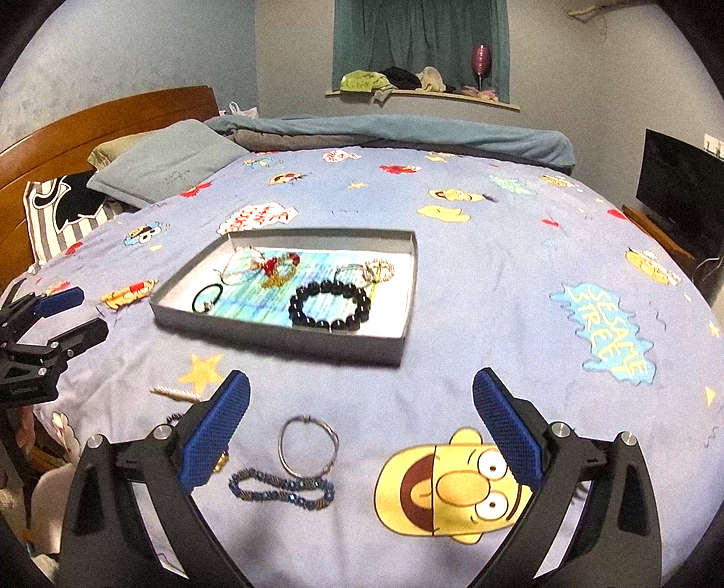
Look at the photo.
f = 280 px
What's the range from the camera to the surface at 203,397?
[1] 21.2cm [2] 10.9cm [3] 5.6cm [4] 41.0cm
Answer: 1
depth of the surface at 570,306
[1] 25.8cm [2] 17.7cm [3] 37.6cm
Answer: 1
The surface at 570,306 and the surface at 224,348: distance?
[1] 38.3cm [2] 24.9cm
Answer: 1
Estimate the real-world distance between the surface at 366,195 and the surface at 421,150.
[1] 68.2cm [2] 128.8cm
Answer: 1
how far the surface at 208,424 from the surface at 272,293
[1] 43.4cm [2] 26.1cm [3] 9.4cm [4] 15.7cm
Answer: 2
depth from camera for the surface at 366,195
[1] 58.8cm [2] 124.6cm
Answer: 1
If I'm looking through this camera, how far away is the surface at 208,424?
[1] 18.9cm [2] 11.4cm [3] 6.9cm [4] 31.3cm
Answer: 3
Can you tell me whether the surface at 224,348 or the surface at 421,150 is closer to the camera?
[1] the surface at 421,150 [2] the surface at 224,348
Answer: 2
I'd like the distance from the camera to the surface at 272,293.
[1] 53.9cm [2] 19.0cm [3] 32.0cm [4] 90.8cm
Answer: 3
